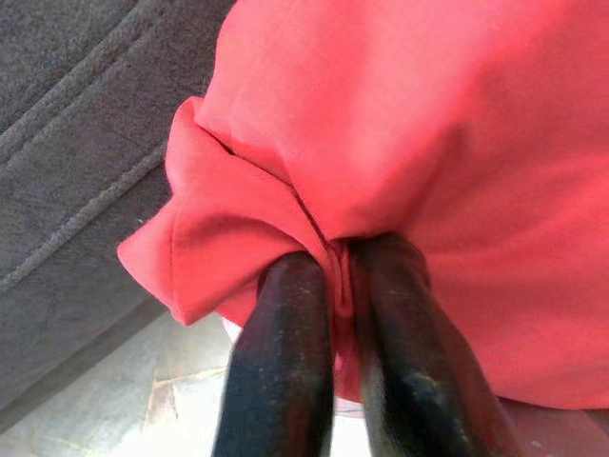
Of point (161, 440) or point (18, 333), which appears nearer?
point (18, 333)

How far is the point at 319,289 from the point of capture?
2.70 inches

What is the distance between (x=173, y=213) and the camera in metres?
0.08

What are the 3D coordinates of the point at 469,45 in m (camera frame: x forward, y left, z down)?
(0.063, -0.027, -0.030)

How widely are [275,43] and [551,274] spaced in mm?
84

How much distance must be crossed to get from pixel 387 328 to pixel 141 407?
1.936 ft

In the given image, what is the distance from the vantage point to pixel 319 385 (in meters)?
0.06

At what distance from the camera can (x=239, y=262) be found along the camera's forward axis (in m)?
0.08

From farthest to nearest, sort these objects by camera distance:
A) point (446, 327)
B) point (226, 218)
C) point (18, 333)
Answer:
point (18, 333) → point (226, 218) → point (446, 327)

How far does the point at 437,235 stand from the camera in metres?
0.09

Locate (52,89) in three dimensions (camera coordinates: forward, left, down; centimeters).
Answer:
(12.2, 8.1, -4.4)

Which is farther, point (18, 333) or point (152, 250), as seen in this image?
point (18, 333)

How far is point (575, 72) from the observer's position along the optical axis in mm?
69

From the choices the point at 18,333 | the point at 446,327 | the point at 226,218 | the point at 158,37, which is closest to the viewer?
the point at 446,327

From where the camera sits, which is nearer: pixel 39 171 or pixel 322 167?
pixel 322 167

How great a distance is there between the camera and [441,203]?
0.08 meters

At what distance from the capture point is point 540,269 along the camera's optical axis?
0.09m

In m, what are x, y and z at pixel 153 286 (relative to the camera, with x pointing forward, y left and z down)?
(0.084, 0.034, 0.013)

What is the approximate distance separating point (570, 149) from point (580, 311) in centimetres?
4.4

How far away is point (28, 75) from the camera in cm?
11.8

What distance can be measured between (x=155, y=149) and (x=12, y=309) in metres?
0.11

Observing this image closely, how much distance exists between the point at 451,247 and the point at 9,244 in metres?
0.17

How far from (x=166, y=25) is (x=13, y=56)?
0.05 m
